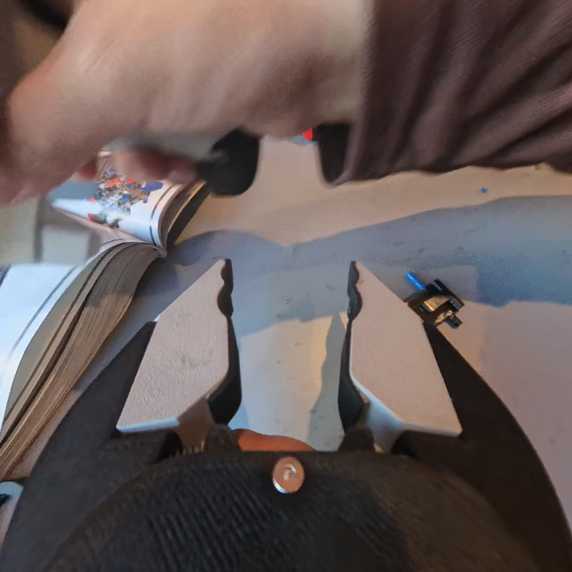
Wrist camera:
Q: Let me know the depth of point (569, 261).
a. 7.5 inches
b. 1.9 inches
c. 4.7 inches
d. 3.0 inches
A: a
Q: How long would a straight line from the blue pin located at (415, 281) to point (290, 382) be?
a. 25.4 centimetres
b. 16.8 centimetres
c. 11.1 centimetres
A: c
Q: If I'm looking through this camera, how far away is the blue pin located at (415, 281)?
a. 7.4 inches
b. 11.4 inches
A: a
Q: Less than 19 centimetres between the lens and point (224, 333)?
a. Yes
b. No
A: a
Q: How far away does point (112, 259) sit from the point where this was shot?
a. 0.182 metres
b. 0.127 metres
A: a
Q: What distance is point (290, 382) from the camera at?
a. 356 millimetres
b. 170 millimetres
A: b
